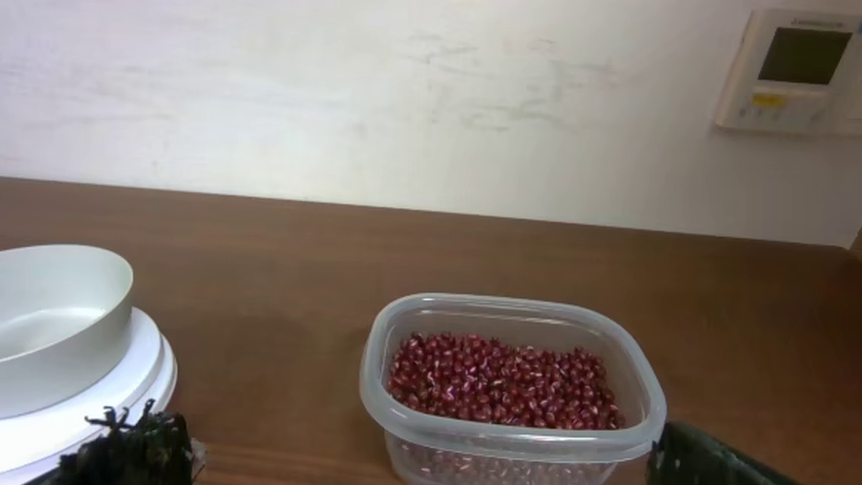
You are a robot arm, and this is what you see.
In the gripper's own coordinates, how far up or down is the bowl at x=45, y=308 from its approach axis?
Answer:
Down 8.6 centimetres.
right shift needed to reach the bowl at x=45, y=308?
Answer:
No.
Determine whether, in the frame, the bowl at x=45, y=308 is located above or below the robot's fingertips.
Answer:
Above.
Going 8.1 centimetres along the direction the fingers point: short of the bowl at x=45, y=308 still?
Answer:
Yes.
